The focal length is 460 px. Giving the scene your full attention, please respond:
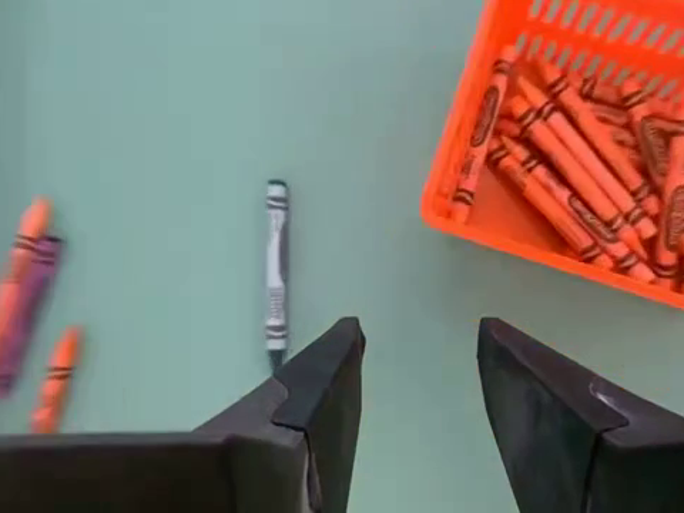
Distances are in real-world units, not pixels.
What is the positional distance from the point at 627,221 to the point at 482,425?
110 millimetres

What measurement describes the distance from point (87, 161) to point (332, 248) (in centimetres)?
12.8

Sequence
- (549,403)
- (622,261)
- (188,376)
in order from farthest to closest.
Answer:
(188,376) > (622,261) > (549,403)

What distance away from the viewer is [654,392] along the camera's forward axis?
196 mm

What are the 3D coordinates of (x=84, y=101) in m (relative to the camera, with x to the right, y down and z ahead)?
(-0.127, -0.077, 0.238)

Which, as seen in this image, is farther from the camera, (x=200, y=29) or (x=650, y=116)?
(x=200, y=29)

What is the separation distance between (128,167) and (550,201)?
0.655 ft

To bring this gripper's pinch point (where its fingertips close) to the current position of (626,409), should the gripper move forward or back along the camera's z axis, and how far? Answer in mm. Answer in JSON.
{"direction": "back", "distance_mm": 48}

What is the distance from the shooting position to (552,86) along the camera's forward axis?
0.201 meters

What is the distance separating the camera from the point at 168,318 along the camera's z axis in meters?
0.222

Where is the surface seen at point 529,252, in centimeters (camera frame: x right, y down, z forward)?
(6.6, -0.1, 15.9)

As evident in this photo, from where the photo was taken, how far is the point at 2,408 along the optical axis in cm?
22.5

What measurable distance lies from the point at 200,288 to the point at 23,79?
0.141 meters

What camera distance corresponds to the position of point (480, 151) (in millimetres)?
198

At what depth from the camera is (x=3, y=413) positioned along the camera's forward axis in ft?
0.737

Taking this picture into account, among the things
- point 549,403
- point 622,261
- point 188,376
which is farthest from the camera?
point 188,376

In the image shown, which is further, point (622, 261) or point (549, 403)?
point (622, 261)

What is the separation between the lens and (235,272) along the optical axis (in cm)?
22.2

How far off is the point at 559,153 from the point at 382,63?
0.095 metres

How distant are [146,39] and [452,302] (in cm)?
20.0

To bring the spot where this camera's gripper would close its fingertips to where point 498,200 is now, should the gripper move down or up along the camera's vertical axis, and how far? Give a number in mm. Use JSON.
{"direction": "up", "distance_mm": 46}

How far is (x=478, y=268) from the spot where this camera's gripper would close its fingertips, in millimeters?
113

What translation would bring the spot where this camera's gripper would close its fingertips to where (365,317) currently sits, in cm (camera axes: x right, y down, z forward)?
(-0.7, 0.8, 10.5)

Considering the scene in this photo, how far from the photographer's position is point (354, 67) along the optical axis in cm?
22.7

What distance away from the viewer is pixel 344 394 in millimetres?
80

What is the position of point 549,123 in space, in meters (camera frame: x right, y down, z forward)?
(0.092, -0.059, 0.197)

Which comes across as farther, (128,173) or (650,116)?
(128,173)
